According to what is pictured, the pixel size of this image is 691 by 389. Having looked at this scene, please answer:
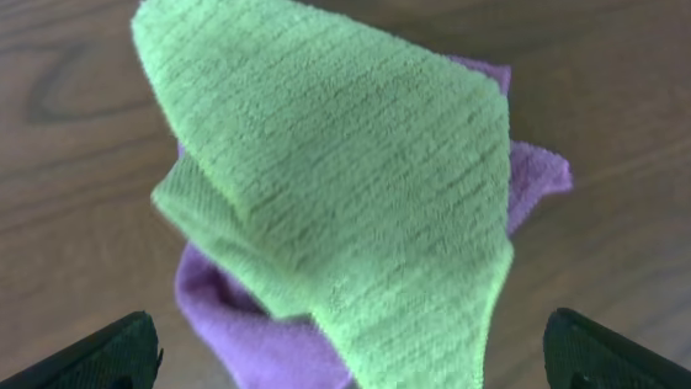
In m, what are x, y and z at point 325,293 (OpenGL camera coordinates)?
(-0.007, -0.034, -0.138)

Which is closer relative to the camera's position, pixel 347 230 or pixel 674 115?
pixel 347 230

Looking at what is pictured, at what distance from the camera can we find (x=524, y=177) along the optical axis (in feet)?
0.58

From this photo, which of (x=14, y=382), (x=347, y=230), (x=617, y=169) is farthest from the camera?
(x=617, y=169)

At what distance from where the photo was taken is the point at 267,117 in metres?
0.14

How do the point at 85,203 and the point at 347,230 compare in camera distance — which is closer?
the point at 347,230

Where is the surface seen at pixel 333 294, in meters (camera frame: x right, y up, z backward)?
(-0.004, -0.035, -0.138)

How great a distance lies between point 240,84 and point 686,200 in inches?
8.01

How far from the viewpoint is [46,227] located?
0.683ft

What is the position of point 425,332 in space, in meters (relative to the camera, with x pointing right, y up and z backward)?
(0.028, -0.048, -0.138)

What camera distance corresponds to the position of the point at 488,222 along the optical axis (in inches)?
5.70

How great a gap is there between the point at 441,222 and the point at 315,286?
50mm

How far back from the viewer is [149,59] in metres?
0.15

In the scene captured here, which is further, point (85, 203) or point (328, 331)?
point (85, 203)

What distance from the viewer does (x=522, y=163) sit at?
0.589 ft

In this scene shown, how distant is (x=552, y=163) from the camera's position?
180 mm

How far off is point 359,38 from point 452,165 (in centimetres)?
5.8

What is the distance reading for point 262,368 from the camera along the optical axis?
0.16 meters

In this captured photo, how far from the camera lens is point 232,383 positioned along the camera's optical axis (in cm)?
18.6

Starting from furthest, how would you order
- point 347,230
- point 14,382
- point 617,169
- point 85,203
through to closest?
point 85,203, point 617,169, point 347,230, point 14,382

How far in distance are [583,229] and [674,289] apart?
4.6 cm

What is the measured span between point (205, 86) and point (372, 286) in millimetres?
94

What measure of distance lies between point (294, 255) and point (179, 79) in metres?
0.08
